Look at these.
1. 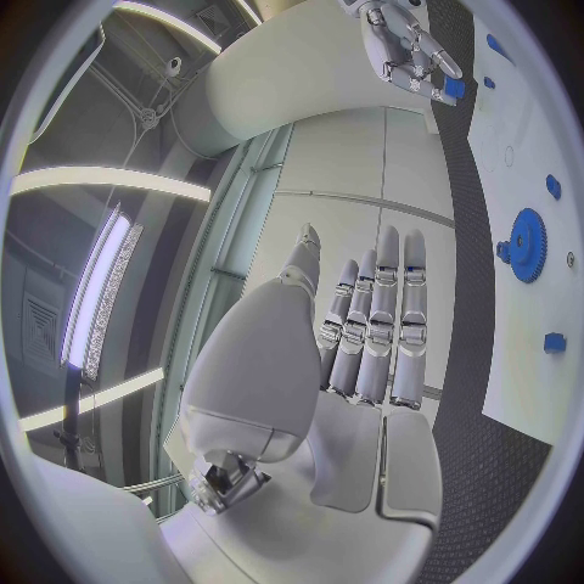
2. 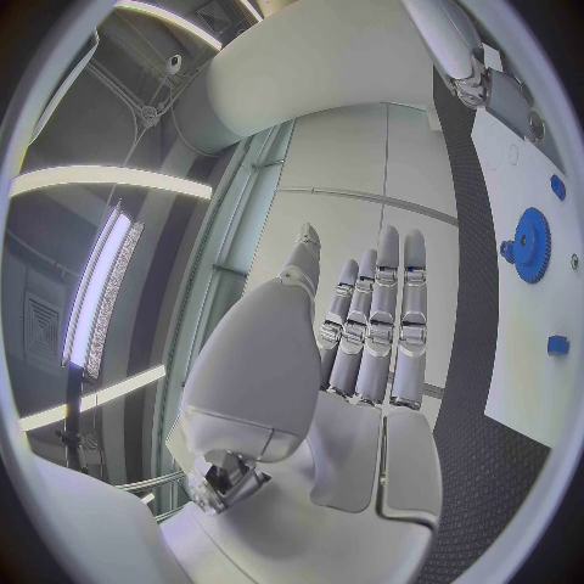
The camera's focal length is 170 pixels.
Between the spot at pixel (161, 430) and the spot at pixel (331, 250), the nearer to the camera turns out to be the spot at pixel (331, 250).
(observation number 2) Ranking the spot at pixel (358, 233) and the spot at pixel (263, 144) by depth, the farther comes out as the spot at pixel (263, 144).
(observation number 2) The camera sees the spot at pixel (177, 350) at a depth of 1.66 m.
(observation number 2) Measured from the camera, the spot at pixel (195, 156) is 1.49 m away.
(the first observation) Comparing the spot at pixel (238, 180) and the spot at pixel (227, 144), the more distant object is the spot at pixel (238, 180).
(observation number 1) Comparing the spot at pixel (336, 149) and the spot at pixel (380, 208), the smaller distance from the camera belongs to the spot at pixel (380, 208).
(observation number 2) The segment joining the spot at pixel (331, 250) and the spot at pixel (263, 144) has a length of 1.72 m.
